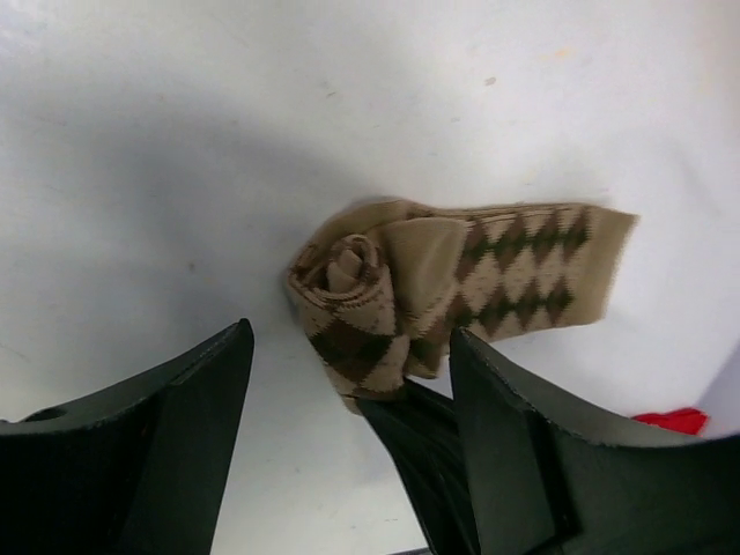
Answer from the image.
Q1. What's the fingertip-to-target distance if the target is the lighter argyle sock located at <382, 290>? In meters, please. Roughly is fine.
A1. Approximately 0.03m

